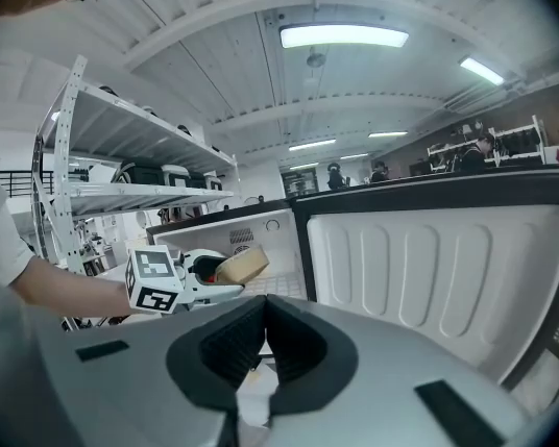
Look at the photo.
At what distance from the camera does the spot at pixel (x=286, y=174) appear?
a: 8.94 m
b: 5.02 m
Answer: b
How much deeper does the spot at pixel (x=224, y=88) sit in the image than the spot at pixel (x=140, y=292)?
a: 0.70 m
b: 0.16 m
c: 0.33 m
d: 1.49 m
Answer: d
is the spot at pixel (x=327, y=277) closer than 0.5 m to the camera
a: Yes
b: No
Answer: a
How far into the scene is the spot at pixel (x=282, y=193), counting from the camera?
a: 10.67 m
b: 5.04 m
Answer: b
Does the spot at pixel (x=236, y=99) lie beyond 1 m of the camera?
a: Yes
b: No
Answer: a
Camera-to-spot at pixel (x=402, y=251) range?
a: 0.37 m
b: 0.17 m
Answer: b
